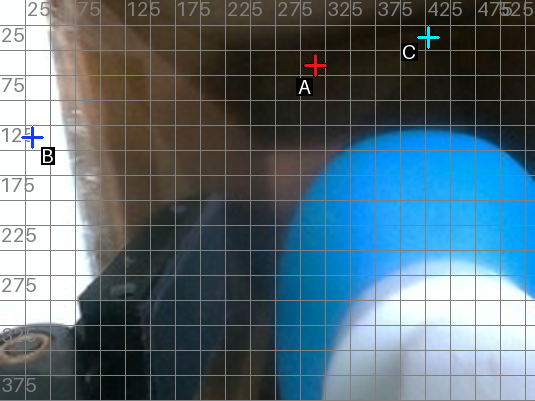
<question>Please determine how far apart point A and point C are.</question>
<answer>0.053 m</answer>
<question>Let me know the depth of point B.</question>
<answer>0.290 m</answer>
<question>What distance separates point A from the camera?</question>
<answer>0.257 m</answer>
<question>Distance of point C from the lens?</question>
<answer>0.244 m</answer>
